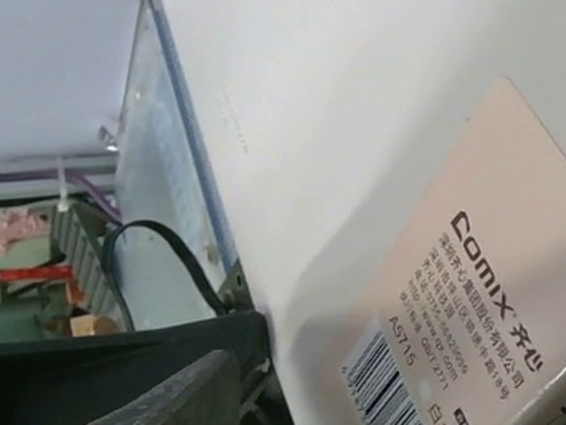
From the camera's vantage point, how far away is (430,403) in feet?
0.362

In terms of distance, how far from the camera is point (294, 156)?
16.1 cm

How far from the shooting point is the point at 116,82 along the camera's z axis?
558 mm

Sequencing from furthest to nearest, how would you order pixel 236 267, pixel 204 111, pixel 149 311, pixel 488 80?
pixel 149 311, pixel 236 267, pixel 204 111, pixel 488 80

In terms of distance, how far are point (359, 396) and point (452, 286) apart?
1.43 inches

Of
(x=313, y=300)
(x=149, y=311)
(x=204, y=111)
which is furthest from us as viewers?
(x=149, y=311)

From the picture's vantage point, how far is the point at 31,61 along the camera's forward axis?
0.517 m

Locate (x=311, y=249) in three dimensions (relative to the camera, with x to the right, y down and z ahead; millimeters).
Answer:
(7, 8, 152)

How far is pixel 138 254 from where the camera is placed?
0.588 m

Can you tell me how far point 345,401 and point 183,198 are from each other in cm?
31.5

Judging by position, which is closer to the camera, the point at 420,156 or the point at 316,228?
the point at 420,156

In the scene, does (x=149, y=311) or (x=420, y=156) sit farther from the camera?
(x=149, y=311)

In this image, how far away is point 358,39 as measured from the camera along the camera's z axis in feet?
0.453

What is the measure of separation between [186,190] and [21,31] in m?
0.160

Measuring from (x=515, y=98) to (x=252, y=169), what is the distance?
3.76 inches

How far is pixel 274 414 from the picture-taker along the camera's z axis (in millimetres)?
312

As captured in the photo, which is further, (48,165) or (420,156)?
(48,165)

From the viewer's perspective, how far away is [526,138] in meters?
0.094

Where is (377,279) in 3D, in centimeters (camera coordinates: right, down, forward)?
(1.8, 1.2, 12.7)

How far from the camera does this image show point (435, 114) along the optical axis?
114mm

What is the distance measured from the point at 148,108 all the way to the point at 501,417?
0.425 m

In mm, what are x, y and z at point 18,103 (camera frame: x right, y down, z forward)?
(-188, -78, 554)
